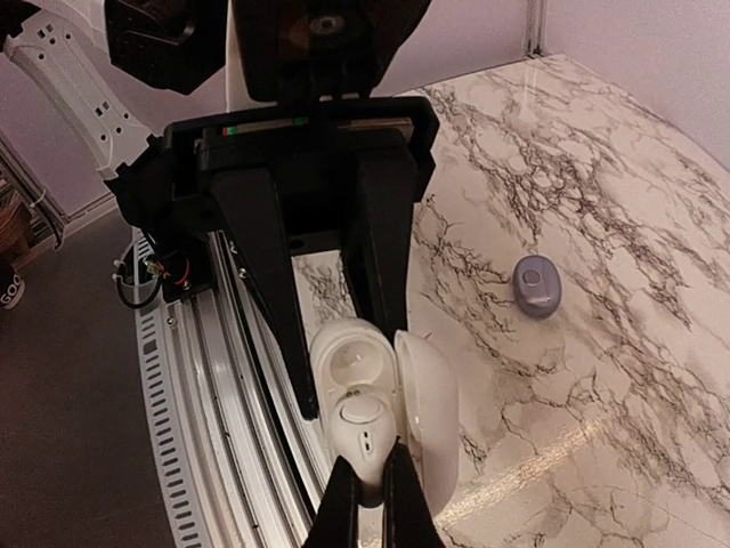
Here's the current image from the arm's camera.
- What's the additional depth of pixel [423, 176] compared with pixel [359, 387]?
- 2.0 in.
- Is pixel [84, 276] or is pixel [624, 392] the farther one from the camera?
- Pixel [84, 276].
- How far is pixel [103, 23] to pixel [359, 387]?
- 9.4 in.
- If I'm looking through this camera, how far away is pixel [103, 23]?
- 6.5 in.
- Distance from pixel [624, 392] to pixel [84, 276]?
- 26.9 in.
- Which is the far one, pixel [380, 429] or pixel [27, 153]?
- Pixel [27, 153].
